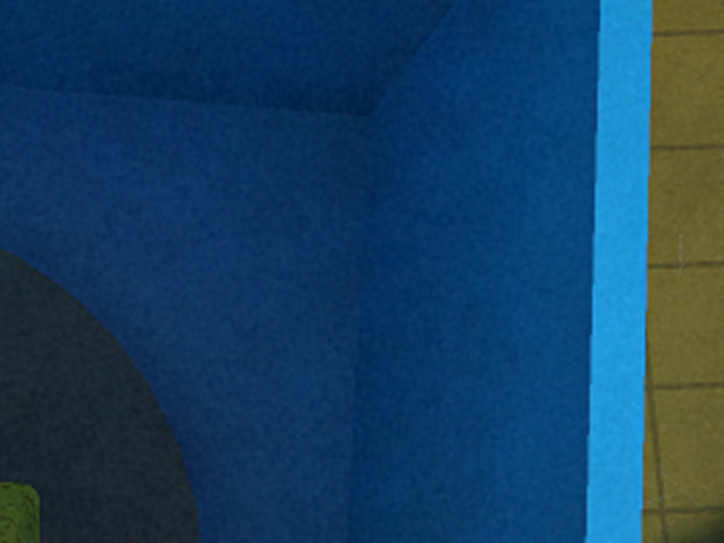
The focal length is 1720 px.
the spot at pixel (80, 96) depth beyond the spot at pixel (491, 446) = 156 millimeters.
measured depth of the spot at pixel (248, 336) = 457 millimeters.
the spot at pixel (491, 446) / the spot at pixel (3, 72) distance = 197 millimeters.
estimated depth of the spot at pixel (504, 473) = 291 millimeters.
